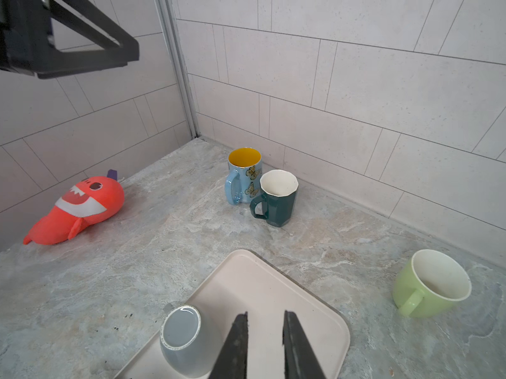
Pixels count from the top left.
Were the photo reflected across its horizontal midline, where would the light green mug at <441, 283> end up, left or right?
right
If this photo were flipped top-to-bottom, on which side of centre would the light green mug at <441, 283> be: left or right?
right
